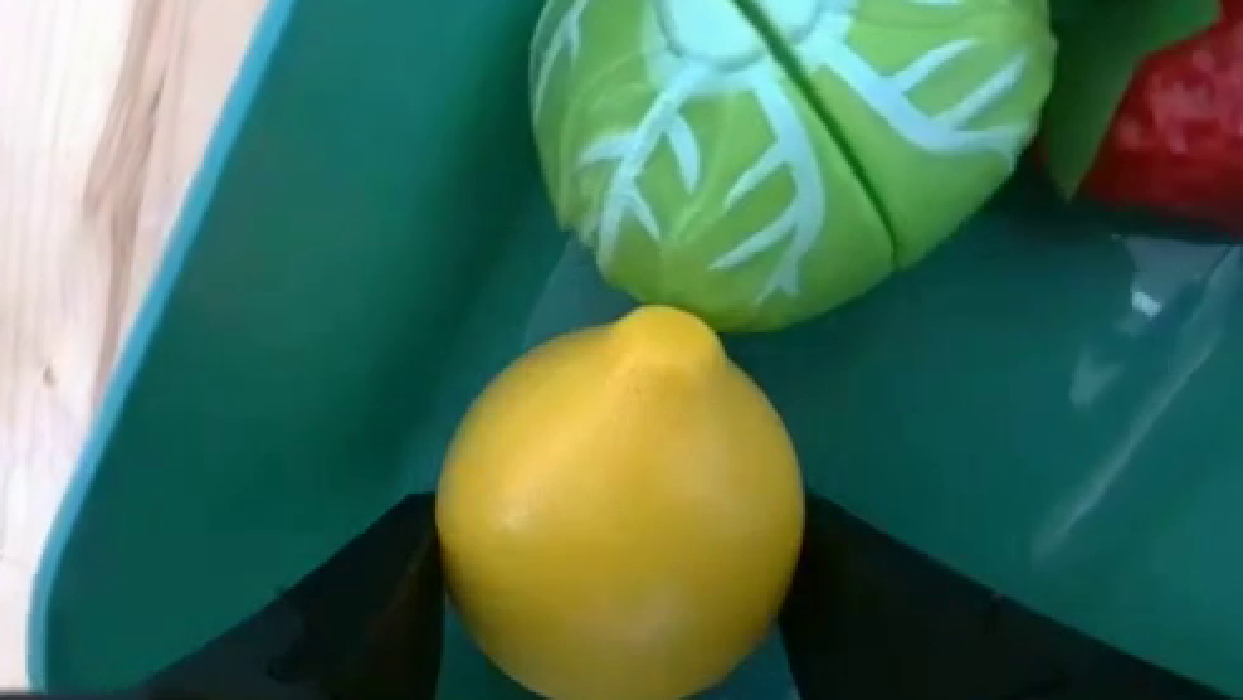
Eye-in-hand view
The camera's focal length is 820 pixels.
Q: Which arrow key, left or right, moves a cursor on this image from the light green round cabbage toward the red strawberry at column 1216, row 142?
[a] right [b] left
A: a
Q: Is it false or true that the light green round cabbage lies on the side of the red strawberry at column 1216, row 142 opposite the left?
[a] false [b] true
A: a
